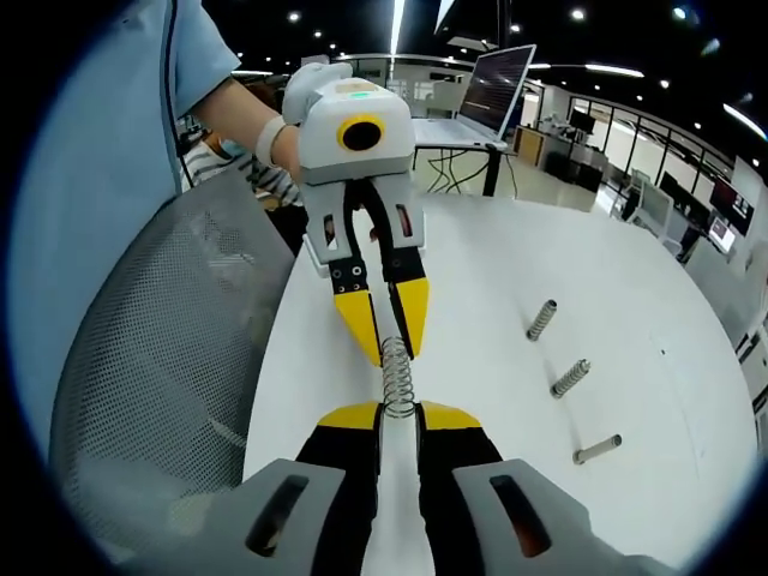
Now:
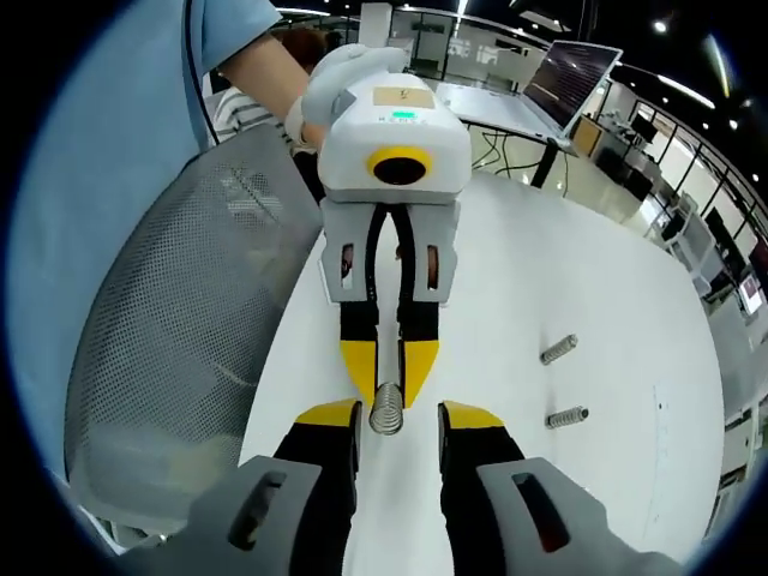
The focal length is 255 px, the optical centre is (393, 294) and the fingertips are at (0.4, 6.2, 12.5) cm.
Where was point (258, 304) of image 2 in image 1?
[240, 349]
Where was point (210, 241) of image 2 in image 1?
[191, 279]
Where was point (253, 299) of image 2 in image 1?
[235, 344]
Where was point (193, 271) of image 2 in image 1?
[178, 307]
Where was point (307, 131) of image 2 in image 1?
[277, 149]
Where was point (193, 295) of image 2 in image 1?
[178, 331]
